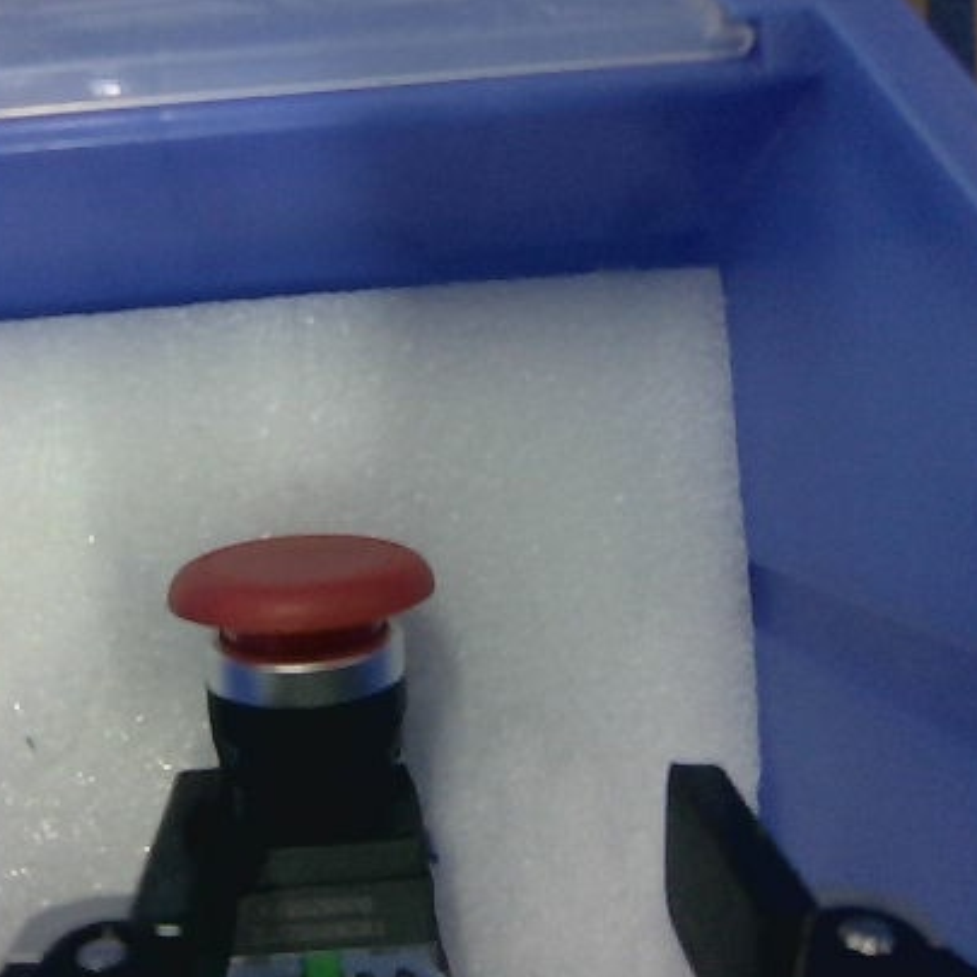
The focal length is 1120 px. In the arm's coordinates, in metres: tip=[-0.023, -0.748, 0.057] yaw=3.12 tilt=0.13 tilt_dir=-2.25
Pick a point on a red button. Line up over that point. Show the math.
Red button: at (300, 587)
Spot straight below the gripper: (421, 765)
Gap right in the picture: about -0.020 m
Gap up in the picture: about 0.036 m
Picture right, in the arm's axes = (cos(yaw), sin(yaw)) = (cos(3.12), sin(3.12)) = (-1.000, 0.022)
Picture up, in the arm's axes = (-sin(yaw), cos(yaw)) = (-0.022, -1.000)
Move = gap right * picture right + gap up * picture up = -0.020 * (-1.000, 0.022) + 0.036 * (-0.022, -1.000) = (0.019, -0.036) m
New position = tip + move = (-0.023, -0.748) + (0.019, -0.036) = (-0.004, -0.784) m
Length of the move = sqrt(0.019^2 + (-0.036)^2) = 0.041 m
Lined up before the move (within 0.02 m)? 0.041 >= 0.02, so no
